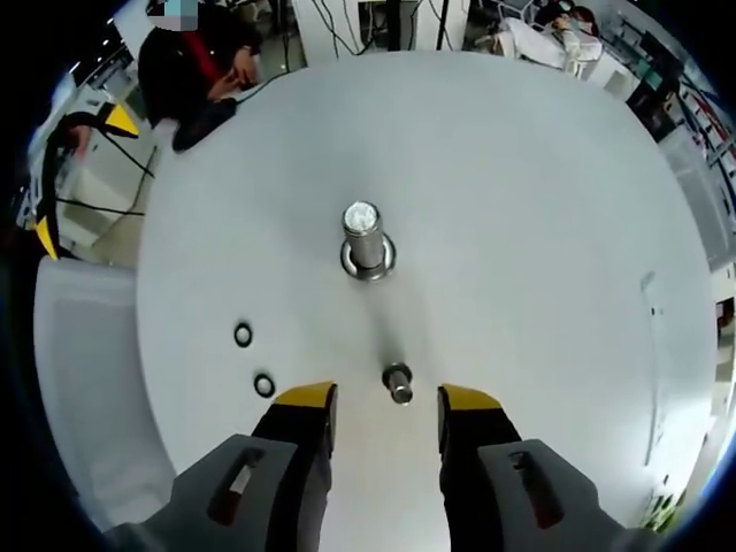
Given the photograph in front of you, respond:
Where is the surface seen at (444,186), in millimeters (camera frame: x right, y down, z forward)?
(56, -78, 186)

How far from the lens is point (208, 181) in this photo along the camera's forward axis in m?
0.20

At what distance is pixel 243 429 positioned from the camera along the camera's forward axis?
146 millimetres

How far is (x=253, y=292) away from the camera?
0.17 meters

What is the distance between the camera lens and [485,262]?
17.0 centimetres

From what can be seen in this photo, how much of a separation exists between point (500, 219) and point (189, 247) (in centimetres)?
28.5

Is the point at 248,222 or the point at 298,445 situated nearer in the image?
the point at 298,445

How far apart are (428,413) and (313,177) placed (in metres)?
0.21

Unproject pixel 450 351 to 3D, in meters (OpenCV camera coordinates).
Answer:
(0.050, 0.048, 0.156)

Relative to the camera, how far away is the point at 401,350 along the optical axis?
15.8cm

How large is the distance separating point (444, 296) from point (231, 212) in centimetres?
19.7

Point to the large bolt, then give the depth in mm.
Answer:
(366, 236), 111 mm

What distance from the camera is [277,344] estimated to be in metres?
0.16

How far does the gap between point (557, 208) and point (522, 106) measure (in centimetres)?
16.8

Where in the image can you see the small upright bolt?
(398, 381)

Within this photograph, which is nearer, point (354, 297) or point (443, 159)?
point (354, 297)

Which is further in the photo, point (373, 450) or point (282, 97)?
point (282, 97)

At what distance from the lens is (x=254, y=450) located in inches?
2.17

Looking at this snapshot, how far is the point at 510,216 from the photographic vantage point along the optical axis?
0.585ft
